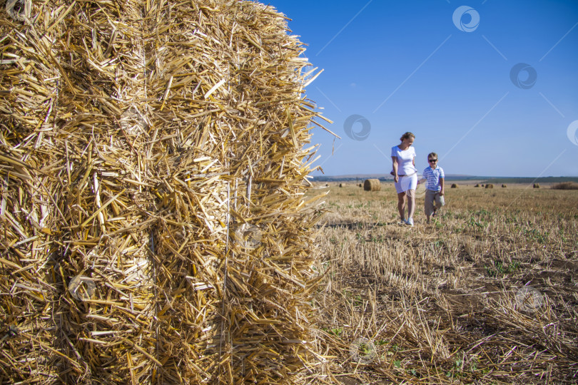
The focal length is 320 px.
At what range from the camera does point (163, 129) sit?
6.73ft

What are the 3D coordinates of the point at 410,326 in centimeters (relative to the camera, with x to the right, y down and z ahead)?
(111, 122, 291)

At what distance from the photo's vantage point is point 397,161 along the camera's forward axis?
743 centimetres

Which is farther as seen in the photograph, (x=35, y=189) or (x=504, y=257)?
(x=504, y=257)

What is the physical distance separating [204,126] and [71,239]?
3.42 ft

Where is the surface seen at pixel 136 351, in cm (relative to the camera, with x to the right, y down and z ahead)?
(-92, 96, 193)

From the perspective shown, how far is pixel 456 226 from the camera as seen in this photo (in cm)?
721

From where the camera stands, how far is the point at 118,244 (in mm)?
1896

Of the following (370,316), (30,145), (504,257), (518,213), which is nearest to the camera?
(30,145)

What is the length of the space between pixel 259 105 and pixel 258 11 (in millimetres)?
743

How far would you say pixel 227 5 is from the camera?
2.32m

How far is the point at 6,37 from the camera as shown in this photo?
1.84 m

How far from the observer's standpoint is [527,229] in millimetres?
6945

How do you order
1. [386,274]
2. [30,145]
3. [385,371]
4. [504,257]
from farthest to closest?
[504,257] > [386,274] > [385,371] > [30,145]

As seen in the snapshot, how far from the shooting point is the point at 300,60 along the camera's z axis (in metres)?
2.54

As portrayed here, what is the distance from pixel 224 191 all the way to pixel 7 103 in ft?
4.44

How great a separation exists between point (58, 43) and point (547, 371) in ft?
13.2

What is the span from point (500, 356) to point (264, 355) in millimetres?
1961

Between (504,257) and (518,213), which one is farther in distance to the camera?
(518,213)

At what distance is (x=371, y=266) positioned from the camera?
15.1 feet

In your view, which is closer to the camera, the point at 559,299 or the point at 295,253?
the point at 295,253

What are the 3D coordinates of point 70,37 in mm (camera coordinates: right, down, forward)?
(-1340, -951, 1960)

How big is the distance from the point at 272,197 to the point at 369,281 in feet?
8.32
